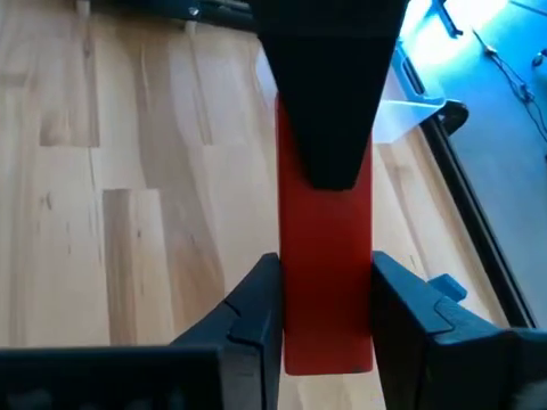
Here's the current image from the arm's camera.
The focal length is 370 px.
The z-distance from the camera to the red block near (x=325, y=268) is 9.5cm.
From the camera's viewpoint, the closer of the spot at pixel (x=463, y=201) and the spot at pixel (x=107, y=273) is the spot at pixel (x=107, y=273).
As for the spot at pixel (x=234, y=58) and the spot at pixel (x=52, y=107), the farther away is the spot at pixel (x=234, y=58).
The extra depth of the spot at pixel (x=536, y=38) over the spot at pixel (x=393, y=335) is 325.7cm.
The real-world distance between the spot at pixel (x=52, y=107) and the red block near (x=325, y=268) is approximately 32.0cm.
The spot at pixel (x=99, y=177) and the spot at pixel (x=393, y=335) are 29.3cm apart.
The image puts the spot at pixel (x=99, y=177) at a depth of 31.0cm.
